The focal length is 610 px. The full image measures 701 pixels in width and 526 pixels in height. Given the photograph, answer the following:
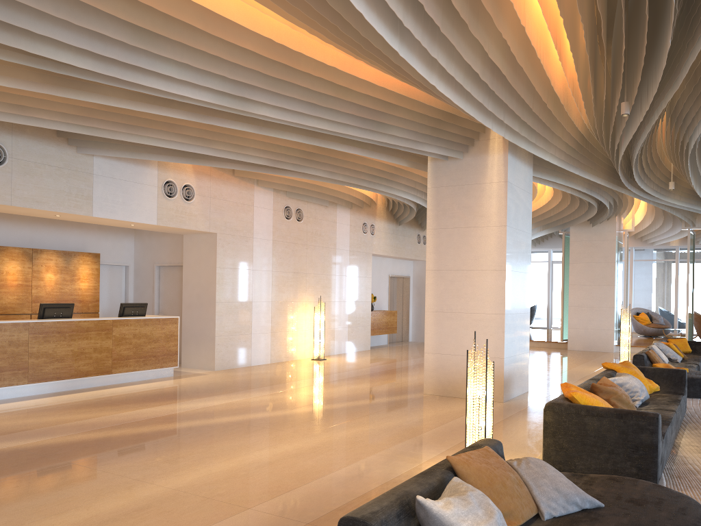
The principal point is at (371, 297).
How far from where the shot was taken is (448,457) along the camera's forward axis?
318 cm

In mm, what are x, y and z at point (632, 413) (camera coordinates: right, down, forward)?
(2095, 926, 4880)

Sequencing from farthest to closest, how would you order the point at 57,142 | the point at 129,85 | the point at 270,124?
1. the point at 57,142
2. the point at 270,124
3. the point at 129,85

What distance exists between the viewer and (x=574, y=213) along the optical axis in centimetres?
1605

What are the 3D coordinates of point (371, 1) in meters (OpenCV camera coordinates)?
(0.00, -2.20, 4.50)

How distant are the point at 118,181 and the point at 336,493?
23.2 ft

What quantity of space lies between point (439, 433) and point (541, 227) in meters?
13.8

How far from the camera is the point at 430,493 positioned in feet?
9.52

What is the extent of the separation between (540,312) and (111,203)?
19.7 meters

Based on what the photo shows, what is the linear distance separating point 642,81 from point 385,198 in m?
9.11

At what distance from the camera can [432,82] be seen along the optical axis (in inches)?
227

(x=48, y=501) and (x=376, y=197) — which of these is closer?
(x=48, y=501)

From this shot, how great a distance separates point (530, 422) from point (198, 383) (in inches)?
210

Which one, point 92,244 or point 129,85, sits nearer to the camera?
point 129,85

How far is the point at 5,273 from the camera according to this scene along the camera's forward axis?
1027cm

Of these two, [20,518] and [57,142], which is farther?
[57,142]

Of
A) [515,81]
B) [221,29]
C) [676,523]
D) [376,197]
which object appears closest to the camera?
[676,523]

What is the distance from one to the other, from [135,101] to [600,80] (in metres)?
6.36

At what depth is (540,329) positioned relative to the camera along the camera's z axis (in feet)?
80.0

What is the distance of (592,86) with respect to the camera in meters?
6.96

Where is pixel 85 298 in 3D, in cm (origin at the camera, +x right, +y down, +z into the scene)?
(-544, 0, 1157)

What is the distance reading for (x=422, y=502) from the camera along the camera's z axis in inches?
101

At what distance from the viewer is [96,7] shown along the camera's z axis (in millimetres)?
5101
